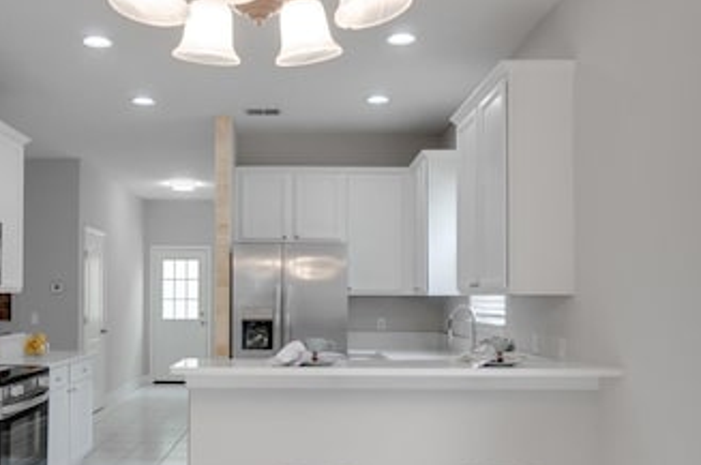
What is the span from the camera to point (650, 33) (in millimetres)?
3003

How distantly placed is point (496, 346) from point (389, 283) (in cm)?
283

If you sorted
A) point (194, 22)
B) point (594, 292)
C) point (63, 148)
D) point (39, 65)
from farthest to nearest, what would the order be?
point (63, 148) → point (39, 65) → point (594, 292) → point (194, 22)

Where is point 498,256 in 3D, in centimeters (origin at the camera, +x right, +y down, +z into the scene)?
(73, 13, 385)

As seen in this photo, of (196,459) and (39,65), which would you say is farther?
(39,65)

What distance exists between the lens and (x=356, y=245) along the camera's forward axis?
6.54m

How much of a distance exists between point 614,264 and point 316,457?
5.02ft

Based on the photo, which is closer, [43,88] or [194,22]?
[194,22]

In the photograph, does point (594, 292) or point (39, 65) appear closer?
point (594, 292)

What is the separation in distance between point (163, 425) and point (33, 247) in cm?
237

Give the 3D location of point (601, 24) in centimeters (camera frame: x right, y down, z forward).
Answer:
(108, -89, 347)

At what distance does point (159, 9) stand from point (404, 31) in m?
2.57

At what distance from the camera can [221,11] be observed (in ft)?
6.91

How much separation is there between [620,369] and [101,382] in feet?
23.3

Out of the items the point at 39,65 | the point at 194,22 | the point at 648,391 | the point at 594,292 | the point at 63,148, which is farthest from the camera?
the point at 63,148

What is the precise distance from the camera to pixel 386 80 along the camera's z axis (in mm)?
5224

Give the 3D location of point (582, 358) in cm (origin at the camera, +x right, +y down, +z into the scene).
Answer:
(107, 60, 358)

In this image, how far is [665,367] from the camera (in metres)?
2.79

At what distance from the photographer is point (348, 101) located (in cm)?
577

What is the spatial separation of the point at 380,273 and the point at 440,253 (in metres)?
0.77

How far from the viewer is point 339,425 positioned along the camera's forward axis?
3346mm

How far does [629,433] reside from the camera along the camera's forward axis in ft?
10.1

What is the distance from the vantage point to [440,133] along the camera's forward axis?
6849 mm
